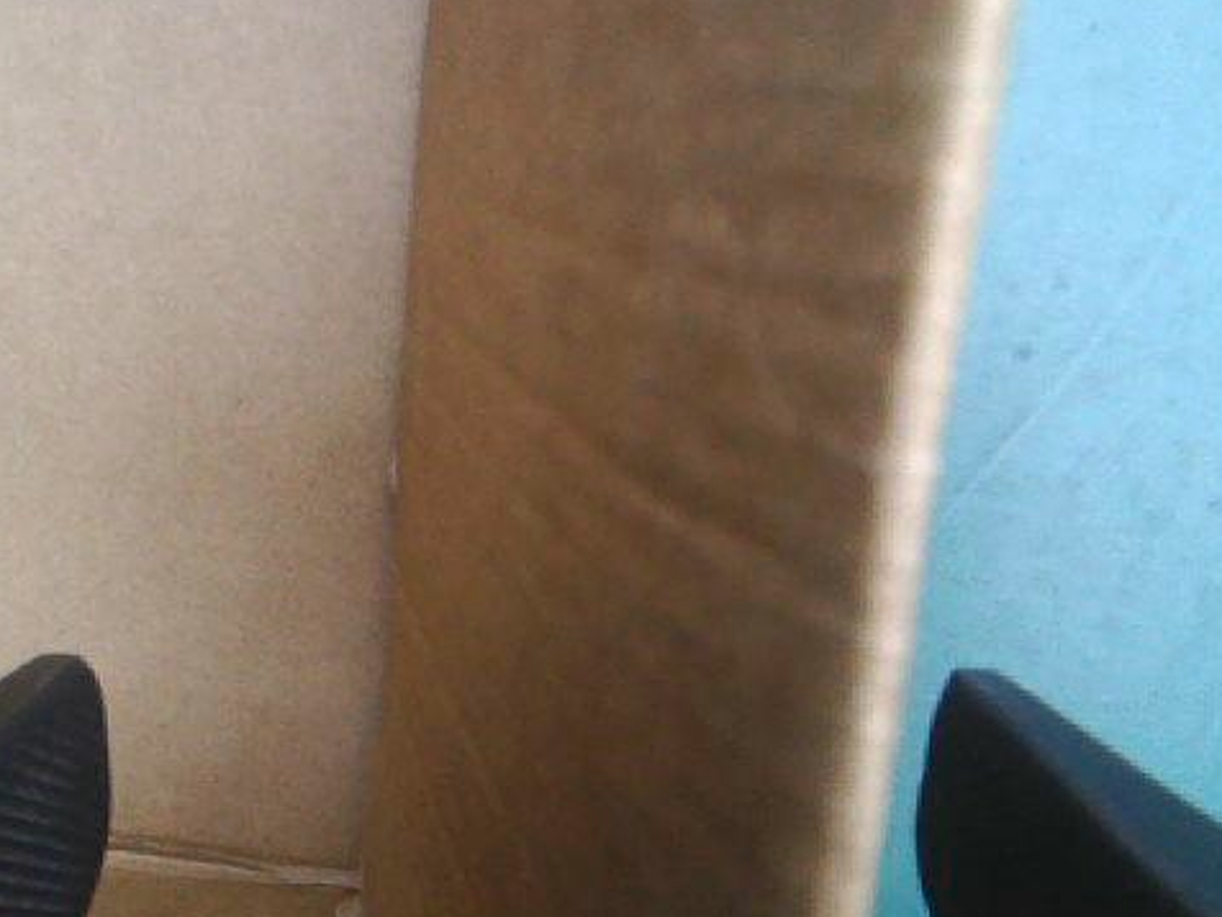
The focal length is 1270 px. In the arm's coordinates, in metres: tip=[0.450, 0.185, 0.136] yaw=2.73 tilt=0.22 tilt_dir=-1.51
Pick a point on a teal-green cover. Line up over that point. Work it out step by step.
Teal-green cover: at (1174, 245)
Going straight down, the gripper lands at: (547, 601)
Error right in the picture ≈ 0.076 m
Error up in the picture ≈ 0.048 m
Picture right, in the arm's axes = (cos(yaw), sin(yaw)) = (cos(2.73), sin(2.73)) = (-0.916, 0.400)
Picture up, in the arm's axes = (-sin(yaw), cos(yaw)) = (-0.400, -0.916)
Move = error right × picture right + error up × picture up = 0.076 × (-0.916, 0.400) + 0.048 × (-0.400, -0.916) = (-0.089, -0.014) m
Goal = tip + move = (0.450, 0.185) + (-0.089, -0.014) = (0.361, 0.171) m
Length of the move = √((-0.089)² + (-0.014)²) = 0.090 m
Lined up before moving (within 0.02 m)? 0.090 ≥ 0.02, so no
